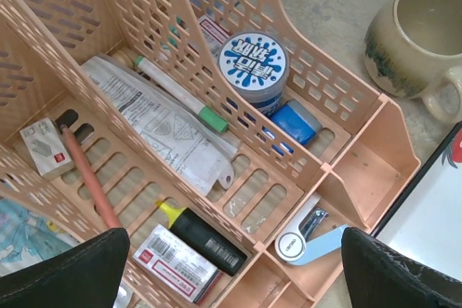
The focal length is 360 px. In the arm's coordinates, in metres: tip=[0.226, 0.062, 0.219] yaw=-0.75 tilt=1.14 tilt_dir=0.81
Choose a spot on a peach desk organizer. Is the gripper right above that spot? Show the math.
Peach desk organizer: pixel (37, 2)
Going straight down, the gripper lands at: (233, 266)
Gap right in the image ~ -0.156 m
Gap up in the image ~ 0.191 m
Image right, in the arm's axes = (cos(yaw), sin(yaw)) = (cos(-0.75), sin(-0.75)) = (0.732, -0.682)
Image up, in the arm's axes = (-sin(yaw), cos(yaw)) = (0.682, 0.732)
Move = gap right * image right + gap up * image up = -0.156 * (0.732, -0.682) + 0.191 * (0.682, 0.732) = (0.016, 0.246) m
New position = tip + move = (0.226, 0.062) + (0.016, 0.246) = (0.242, 0.308) m
Distance to move = sqrt(0.016**2 + 0.246**2) = 0.247 m
Lined up (within 0.02 m)? 0.247 >= 0.02, so no
